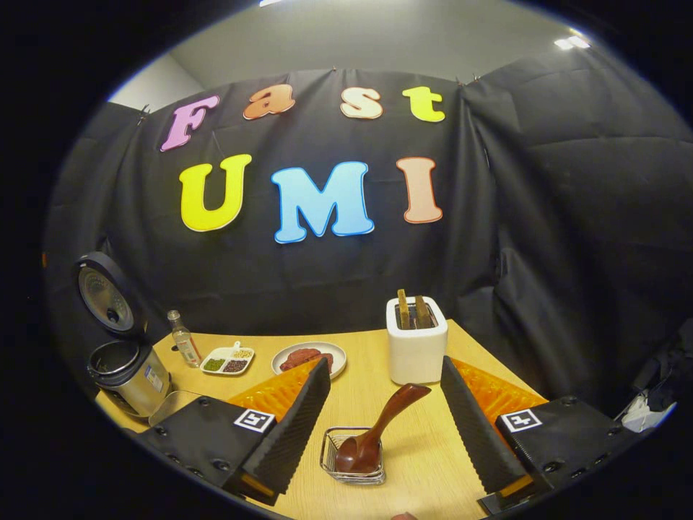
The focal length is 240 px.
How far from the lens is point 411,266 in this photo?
35.58 inches

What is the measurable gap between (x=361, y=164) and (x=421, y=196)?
0.285 metres

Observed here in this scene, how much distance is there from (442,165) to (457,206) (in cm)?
21.4

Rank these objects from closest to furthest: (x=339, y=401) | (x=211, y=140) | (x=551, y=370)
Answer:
(x=339, y=401) < (x=551, y=370) < (x=211, y=140)

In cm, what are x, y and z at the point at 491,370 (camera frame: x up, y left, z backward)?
(-29.2, -32.0, -40.4)

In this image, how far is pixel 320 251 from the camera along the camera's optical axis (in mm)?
872

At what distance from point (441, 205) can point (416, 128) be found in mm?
423

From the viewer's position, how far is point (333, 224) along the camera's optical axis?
863 millimetres

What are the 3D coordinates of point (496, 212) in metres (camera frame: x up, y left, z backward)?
(0.233, -0.620, -0.818)

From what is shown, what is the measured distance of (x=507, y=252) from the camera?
78.4 cm

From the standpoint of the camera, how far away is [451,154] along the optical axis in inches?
33.98

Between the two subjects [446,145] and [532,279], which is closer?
[532,279]

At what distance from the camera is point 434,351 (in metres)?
0.408

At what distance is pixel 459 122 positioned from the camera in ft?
2.760

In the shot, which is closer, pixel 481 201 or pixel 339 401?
pixel 339 401

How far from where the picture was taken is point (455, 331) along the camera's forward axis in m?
0.630

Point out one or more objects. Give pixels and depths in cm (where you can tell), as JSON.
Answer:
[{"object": "dark wooden spoon", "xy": [393, 409]}, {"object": "small bottle", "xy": [184, 347]}, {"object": "small wire holder", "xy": [352, 462]}, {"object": "white box", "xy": [416, 347], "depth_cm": 41.2}, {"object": "cooker", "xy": [128, 372]}, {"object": "metal tray", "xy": [172, 404]}]

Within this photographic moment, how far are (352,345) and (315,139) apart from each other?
879 mm
